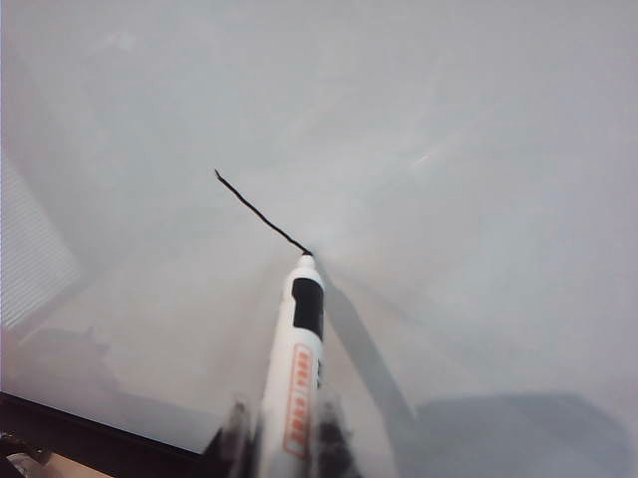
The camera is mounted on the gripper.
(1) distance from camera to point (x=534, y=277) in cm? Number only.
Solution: 14.6
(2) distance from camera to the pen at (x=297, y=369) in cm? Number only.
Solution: 10.9
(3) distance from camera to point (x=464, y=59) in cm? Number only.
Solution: 12.5
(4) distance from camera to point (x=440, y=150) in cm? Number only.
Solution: 13.9
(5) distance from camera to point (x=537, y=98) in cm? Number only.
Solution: 12.0
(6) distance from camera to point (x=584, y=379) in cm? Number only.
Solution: 15.8
